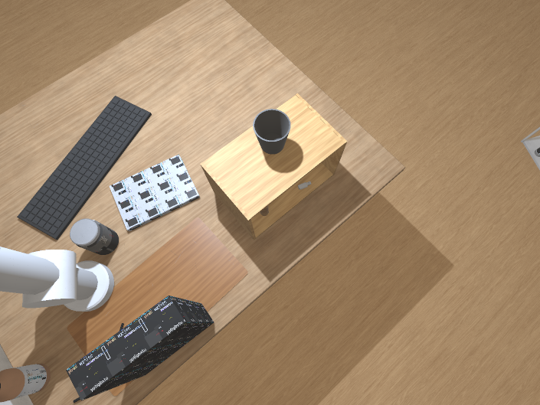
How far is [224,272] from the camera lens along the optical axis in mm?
884

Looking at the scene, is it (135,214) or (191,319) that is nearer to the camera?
(191,319)

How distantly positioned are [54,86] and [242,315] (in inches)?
43.67

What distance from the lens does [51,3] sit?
2.154 m

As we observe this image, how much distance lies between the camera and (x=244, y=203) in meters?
0.749

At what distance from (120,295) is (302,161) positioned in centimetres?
55.9

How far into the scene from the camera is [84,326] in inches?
33.44

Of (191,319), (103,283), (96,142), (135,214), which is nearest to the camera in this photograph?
(191,319)

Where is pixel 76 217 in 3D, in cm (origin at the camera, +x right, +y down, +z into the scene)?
(-52.1, 4.1, 94.4)

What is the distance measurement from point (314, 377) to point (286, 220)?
2.829 ft

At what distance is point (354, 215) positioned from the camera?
5.461ft

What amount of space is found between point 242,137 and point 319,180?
0.270 m

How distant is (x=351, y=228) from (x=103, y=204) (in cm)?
109.7

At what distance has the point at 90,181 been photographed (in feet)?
3.146

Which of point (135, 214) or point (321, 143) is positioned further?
point (135, 214)

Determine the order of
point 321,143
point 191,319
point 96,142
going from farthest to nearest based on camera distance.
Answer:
point 96,142 > point 321,143 > point 191,319

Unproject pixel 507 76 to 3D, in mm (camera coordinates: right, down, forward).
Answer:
(1344, -715, 1913)

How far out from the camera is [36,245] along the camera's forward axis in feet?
3.022

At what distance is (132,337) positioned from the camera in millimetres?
577

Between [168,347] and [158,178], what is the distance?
458 millimetres

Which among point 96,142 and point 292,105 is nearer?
point 292,105

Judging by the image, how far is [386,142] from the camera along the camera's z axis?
1.792m

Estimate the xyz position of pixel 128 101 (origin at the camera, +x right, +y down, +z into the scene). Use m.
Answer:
(-0.431, -0.309, 1.063)
